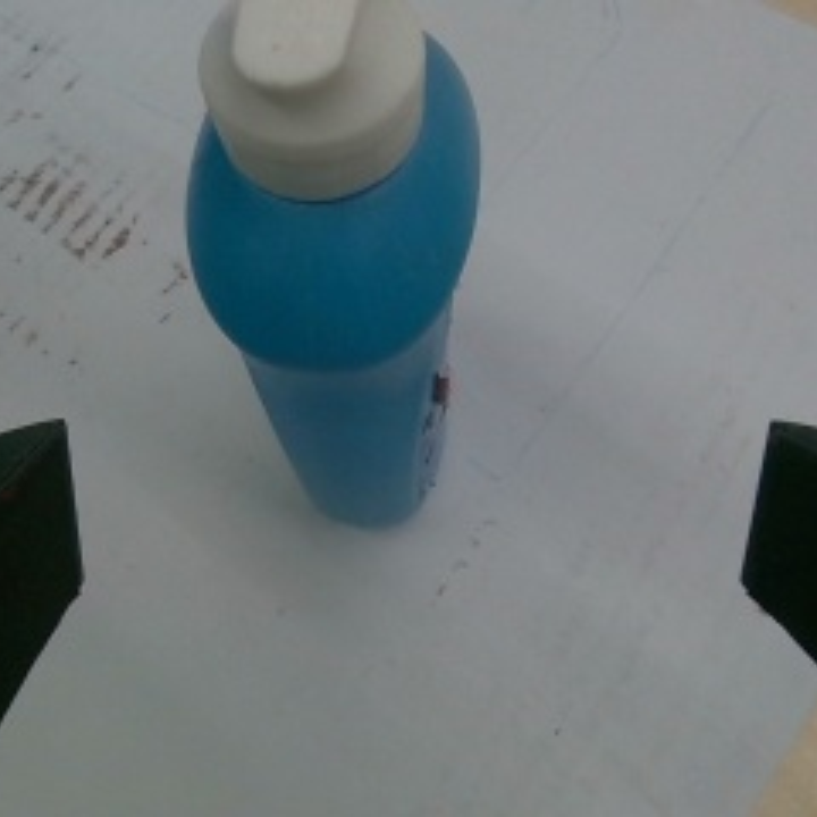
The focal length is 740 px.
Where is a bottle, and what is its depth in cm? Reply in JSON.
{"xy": [338, 148], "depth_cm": 10.0}
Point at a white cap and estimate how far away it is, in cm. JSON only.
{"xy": [311, 62], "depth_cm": 9.2}
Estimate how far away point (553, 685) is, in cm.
24.7
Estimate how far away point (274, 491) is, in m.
0.278
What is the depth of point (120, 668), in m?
0.262
